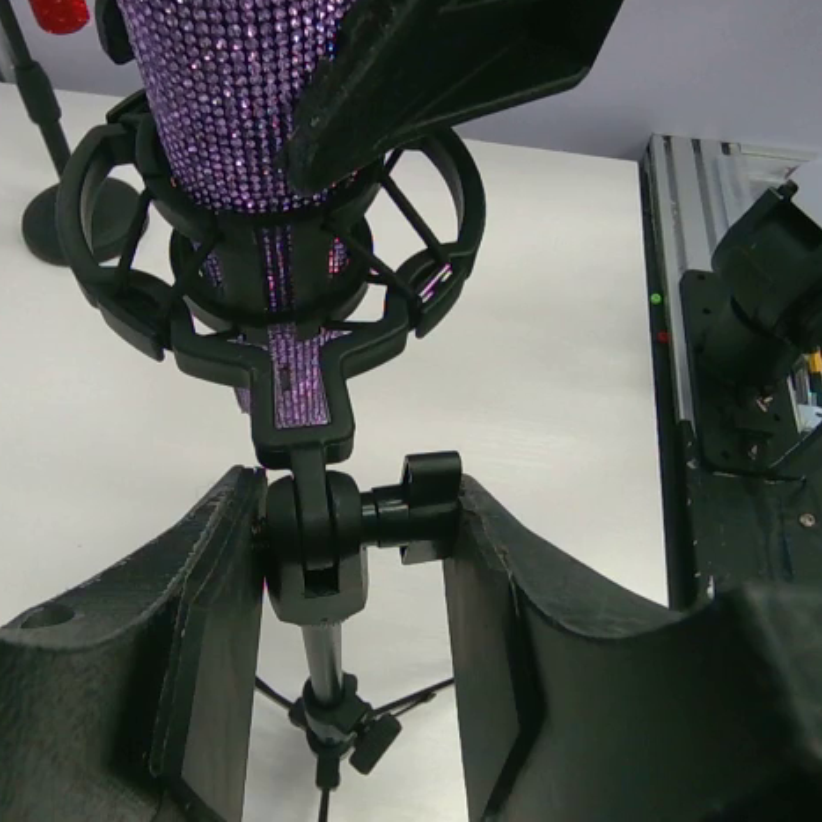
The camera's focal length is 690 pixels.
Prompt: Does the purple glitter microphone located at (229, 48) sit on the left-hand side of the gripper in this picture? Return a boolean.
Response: True

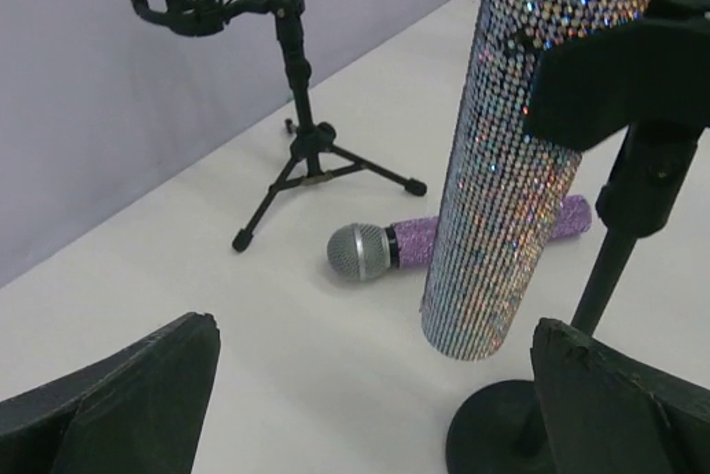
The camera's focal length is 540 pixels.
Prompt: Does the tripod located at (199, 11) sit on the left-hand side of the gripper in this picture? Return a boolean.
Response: True

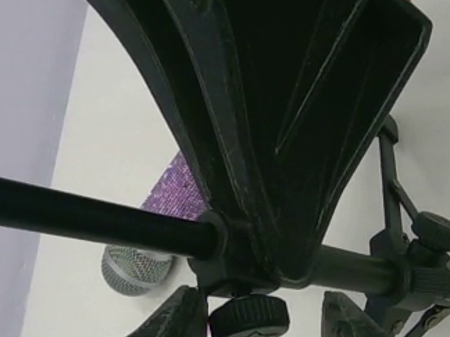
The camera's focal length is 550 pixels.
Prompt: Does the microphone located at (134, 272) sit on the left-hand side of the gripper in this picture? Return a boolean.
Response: True

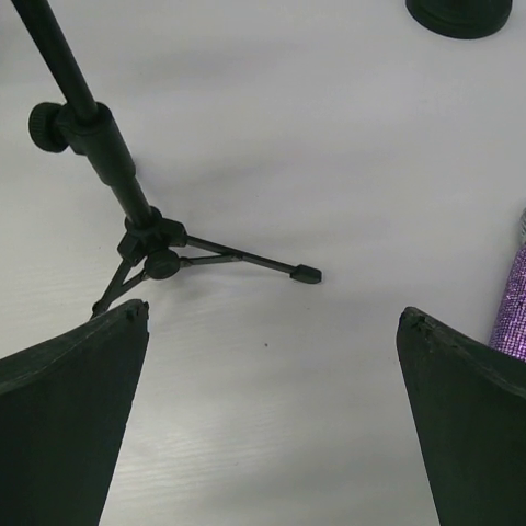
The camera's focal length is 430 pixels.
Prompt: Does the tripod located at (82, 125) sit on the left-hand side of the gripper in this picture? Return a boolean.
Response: True

